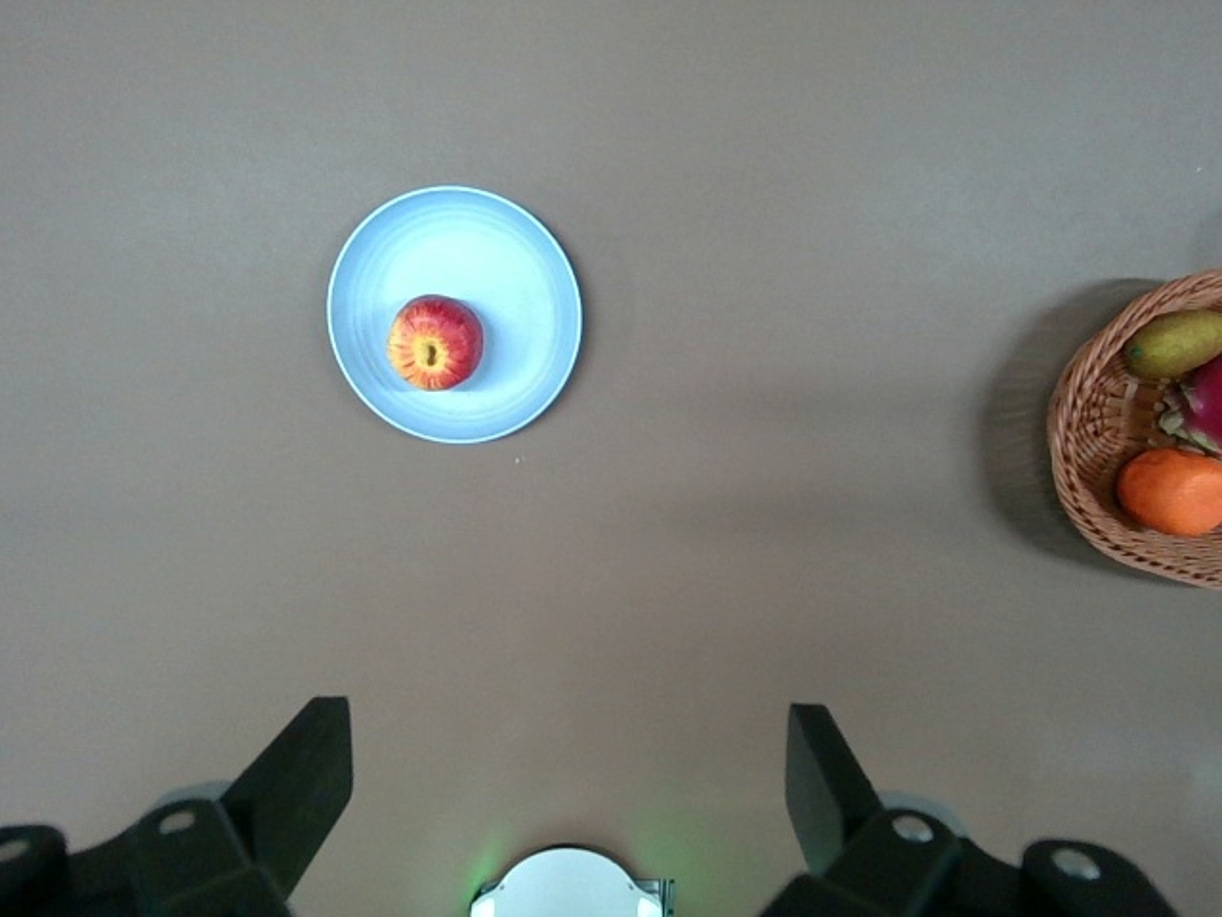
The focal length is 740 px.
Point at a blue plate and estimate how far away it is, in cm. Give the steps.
Pixel: (516, 268)
Endpoints: (455, 186), (455, 444)
Span in the image = 444 - 186 = 258 px
True span ~ 20.0 cm
Distance = focal length * true span / span in the image = 740 * 20.0 / 258 = 57.4 cm
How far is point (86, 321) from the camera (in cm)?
59.2
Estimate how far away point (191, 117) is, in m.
0.561
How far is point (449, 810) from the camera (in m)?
0.707
